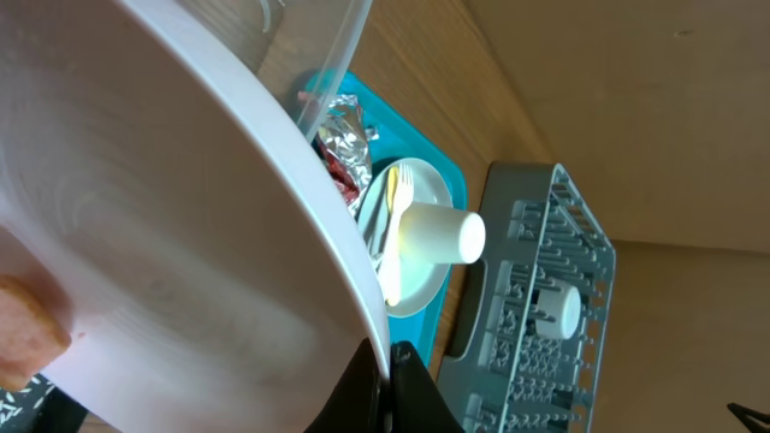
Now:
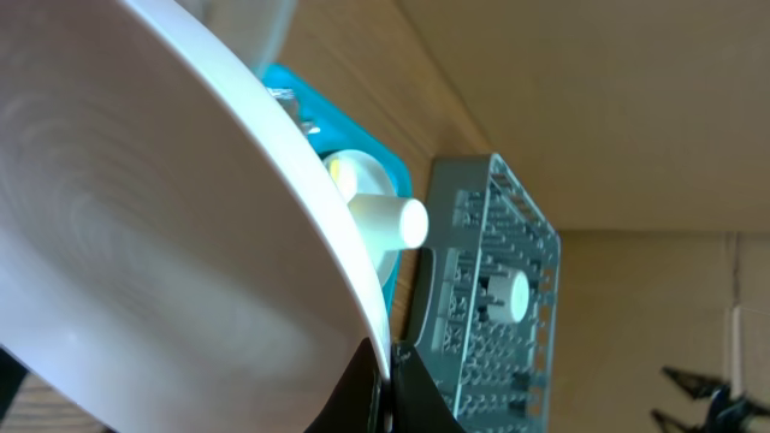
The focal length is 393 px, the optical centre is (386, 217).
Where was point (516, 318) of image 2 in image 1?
[566, 335]
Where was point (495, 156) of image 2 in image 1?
[557, 167]
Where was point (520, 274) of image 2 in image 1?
[573, 290]
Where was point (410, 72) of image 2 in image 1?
[473, 75]
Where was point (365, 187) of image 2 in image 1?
[421, 195]
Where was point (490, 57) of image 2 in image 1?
[559, 60]
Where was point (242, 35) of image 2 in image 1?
[310, 39]
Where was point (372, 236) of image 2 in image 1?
[425, 247]
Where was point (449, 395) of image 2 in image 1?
[495, 413]
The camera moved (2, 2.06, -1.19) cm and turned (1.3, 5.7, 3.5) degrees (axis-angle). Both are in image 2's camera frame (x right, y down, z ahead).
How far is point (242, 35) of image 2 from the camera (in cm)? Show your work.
Match in image 1: (310, 39)
Lens distortion: small
With the camera's turn undone = (310, 39) rotated by (-1.3, -5.7, -3.5) degrees = (259, 51)
Disparity in x = 259 - 242 = 17 px
Pixels from centre = 259 - 386 = -127 px
Depth = (focal length * move right - pixels from centre * move ahead) / disparity = (393 * 2 - (-127) * (-1.19)) / 17 = (786 - 151.13) / 17 = 634.87 / 17 = 37.3 cm
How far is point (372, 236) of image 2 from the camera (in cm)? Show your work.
Match in image 1: (425, 247)
Lens distortion: small
With the camera's turn undone = (425, 247) rotated by (-1.3, -5.7, -3.5) degrees = (388, 255)
Disparity in y = 255 - 236 = 19 px
Pixels from centre = 255 - 217 = 38 px
Depth = (focal length * move down - pixels from centre * move ahead) / disparity = (393 * 2.06 - 38 * (-1.19)) / 19 = (809.58 - (-45.22)) / 19 = 854.8 / 19 = 45.0 cm
